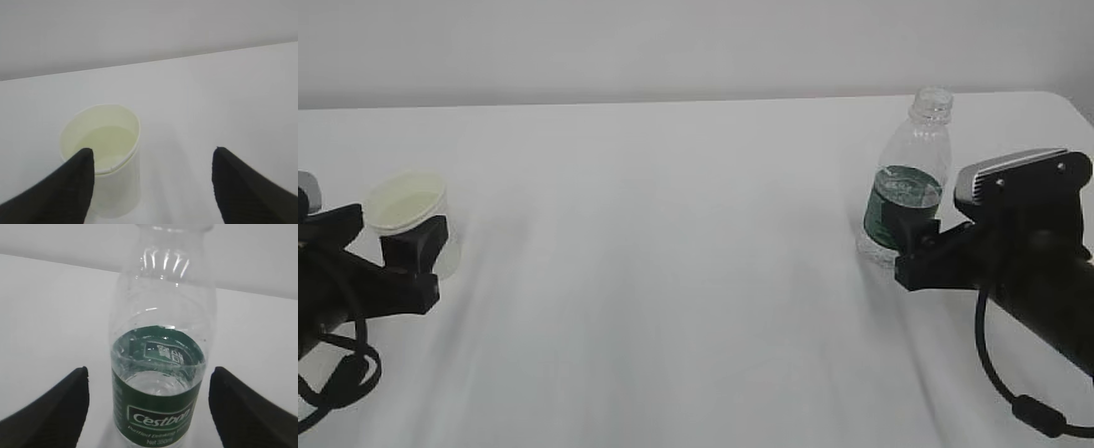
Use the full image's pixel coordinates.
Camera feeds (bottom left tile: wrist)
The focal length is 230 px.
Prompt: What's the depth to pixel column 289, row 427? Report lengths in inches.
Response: The camera is 2.8 inches from pixel column 289, row 427.

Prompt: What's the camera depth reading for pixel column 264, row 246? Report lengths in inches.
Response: About 14.3 inches from the camera.

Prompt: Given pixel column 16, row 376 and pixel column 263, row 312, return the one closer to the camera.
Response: Pixel column 16, row 376, by the look of it.

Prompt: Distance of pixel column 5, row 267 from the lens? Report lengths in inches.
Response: About 17.2 inches from the camera.

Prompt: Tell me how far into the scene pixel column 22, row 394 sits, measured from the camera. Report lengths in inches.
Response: Approximately 8.5 inches.

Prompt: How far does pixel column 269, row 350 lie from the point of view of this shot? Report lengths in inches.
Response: It's 11.0 inches away.

